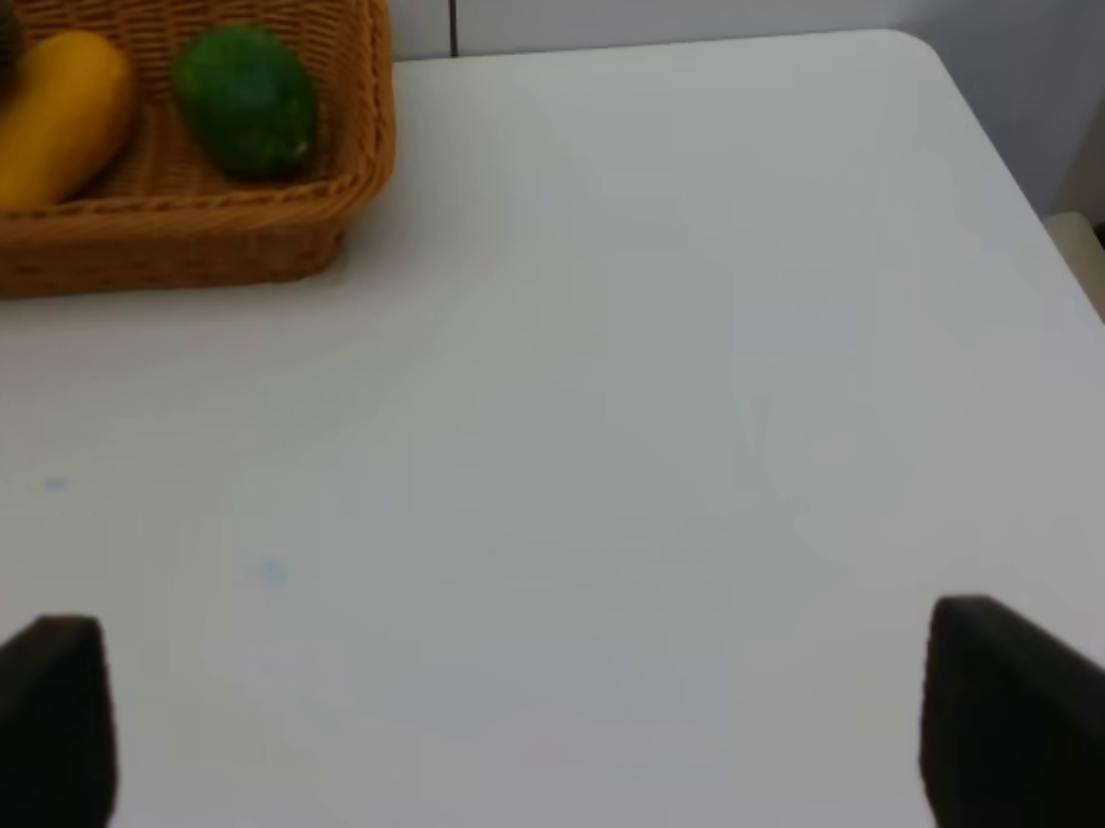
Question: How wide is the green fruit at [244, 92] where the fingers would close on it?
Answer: 6.3cm

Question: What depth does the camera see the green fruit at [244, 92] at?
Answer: 55.9cm

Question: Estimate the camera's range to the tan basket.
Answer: 48.9cm

